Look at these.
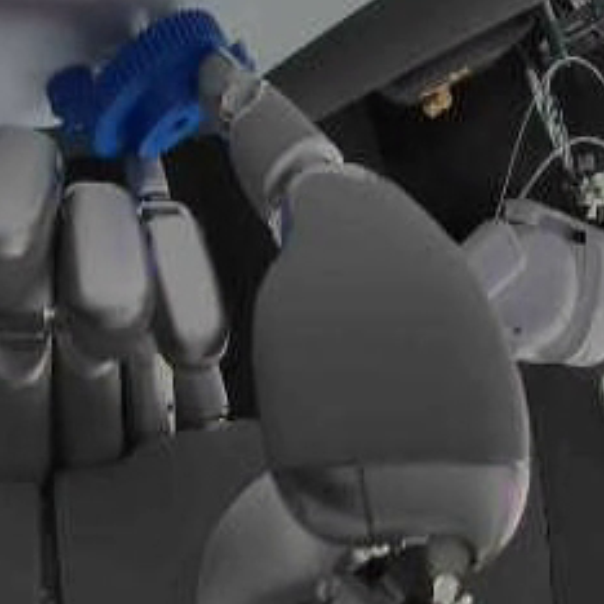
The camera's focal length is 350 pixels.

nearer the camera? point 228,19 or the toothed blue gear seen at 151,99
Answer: the toothed blue gear seen at 151,99
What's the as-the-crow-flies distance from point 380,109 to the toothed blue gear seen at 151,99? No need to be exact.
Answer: about 273 cm
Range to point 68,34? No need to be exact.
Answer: about 9 cm
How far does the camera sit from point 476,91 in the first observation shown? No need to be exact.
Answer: about 221 cm
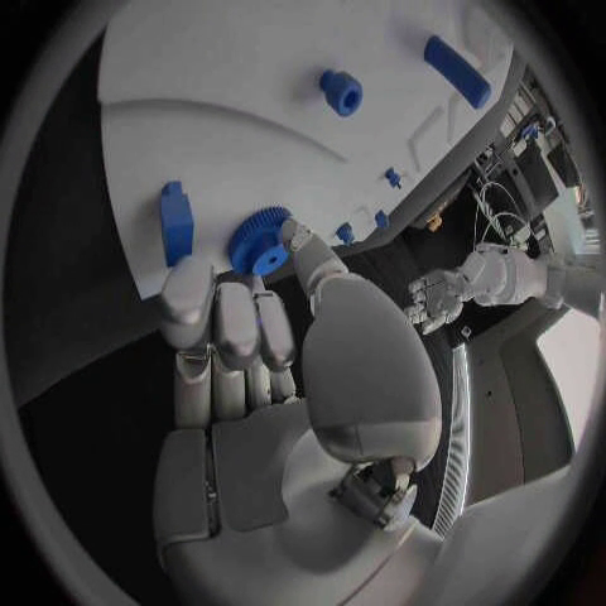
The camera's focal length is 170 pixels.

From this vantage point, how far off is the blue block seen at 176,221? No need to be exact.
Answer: about 5 cm
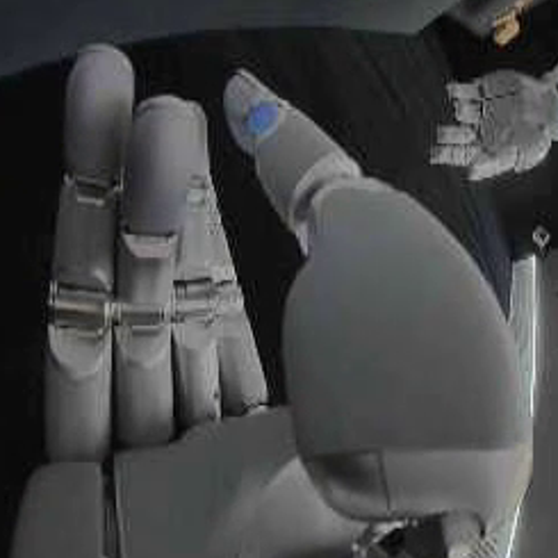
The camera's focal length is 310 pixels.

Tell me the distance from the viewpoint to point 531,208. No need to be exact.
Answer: about 213 cm
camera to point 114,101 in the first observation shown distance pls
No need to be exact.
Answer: about 9 cm
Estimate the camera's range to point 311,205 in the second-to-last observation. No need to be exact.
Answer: about 15 cm
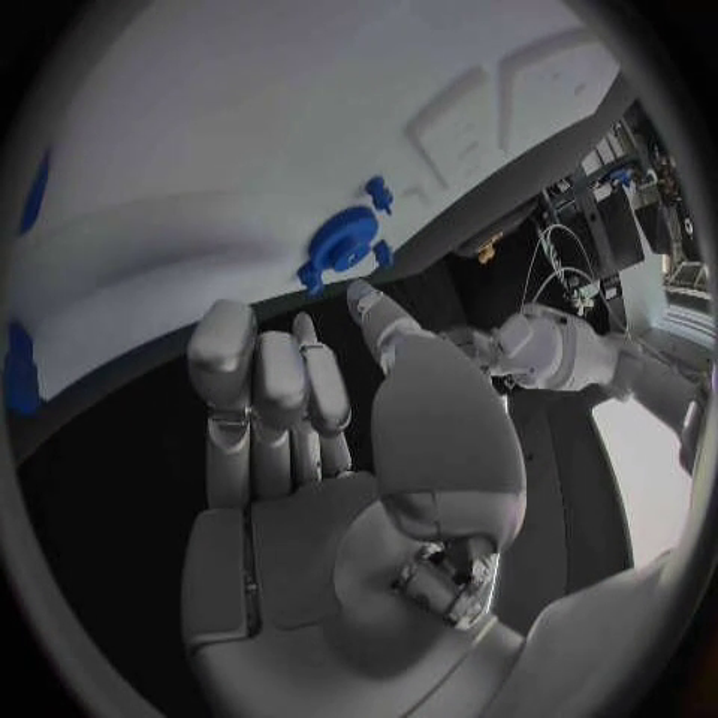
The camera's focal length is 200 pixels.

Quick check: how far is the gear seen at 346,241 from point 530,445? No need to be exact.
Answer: about 253 cm
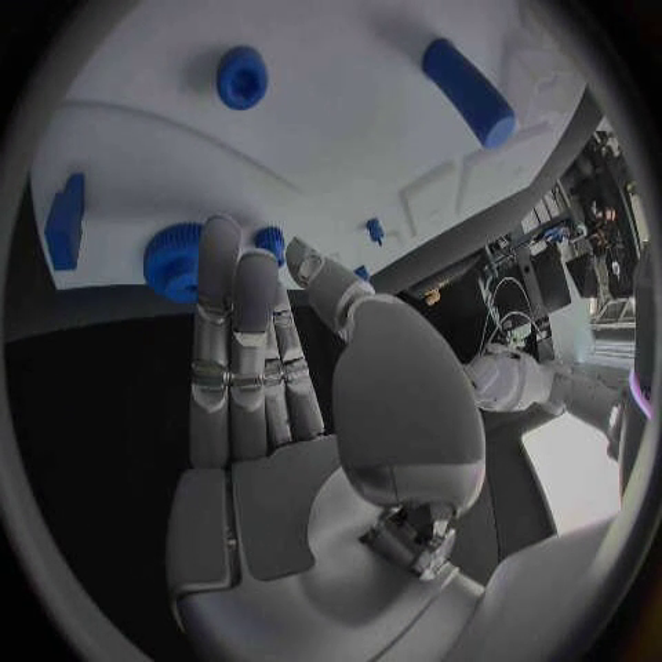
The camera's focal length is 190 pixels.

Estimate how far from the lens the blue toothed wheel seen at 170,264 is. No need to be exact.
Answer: about 9 cm
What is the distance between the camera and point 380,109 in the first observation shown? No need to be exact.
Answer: about 250 cm
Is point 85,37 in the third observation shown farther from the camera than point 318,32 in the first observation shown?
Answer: no
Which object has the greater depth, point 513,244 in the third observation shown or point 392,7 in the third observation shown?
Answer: point 513,244 in the third observation shown
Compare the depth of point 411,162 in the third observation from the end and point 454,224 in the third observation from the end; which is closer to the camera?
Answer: point 411,162 in the third observation from the end
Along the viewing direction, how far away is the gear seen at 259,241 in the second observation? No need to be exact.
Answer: about 12 cm
